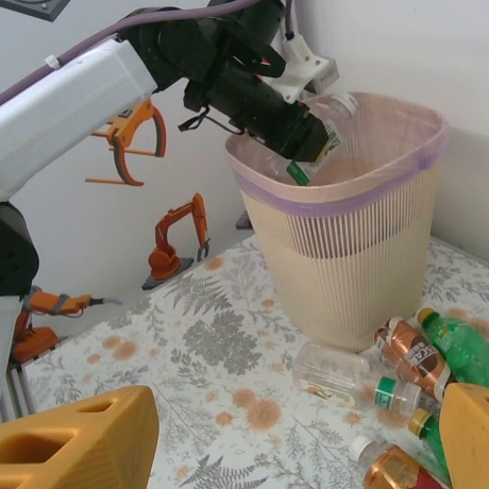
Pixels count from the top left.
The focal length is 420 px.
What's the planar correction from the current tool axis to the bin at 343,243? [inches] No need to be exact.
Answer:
2 inches right, then 5 inches down
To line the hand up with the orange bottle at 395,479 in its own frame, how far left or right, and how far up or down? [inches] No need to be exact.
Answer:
4 inches right, then 13 inches down
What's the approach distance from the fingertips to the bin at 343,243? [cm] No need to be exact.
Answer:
36 centimetres
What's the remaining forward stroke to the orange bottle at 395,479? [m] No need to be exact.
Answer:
0.21 metres
